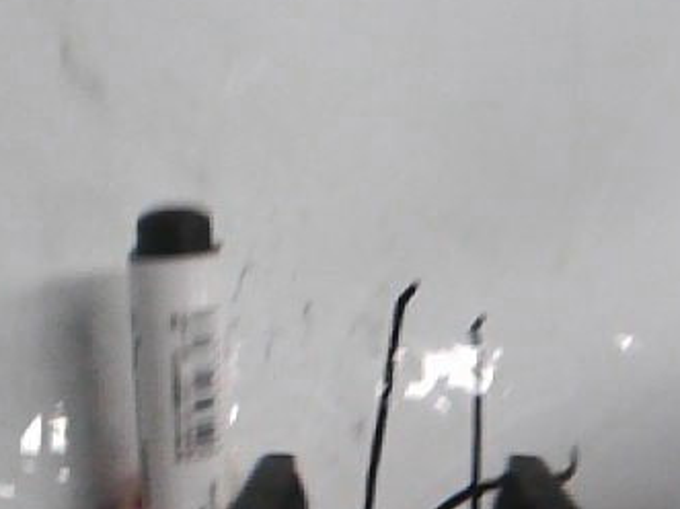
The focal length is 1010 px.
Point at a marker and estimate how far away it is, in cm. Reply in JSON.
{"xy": [179, 333], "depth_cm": 17.3}
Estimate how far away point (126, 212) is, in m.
0.198
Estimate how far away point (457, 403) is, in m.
0.244
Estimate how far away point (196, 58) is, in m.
0.204
